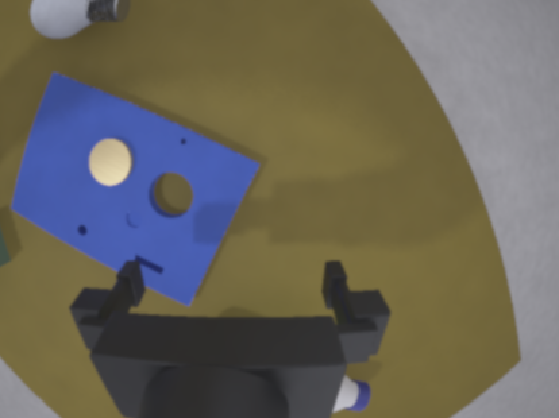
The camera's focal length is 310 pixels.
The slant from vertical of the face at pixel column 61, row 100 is 90°.
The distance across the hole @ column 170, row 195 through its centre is 0.03 m.
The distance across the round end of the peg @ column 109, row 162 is 0.03 m.
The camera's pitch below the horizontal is 77°.
